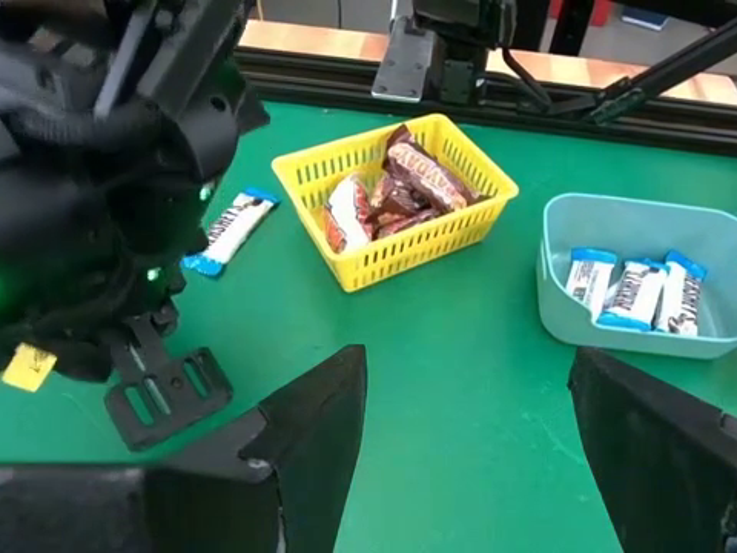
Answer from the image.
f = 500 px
[INFO] camera range to the spot at x=380, y=132: 393 mm
[INFO] the spot at x=644, y=340 vs the spot at x=596, y=527 closest: the spot at x=596, y=527
[INFO] 3D distance between the spot at x=596, y=527 and the spot at x=76, y=260: 282 mm
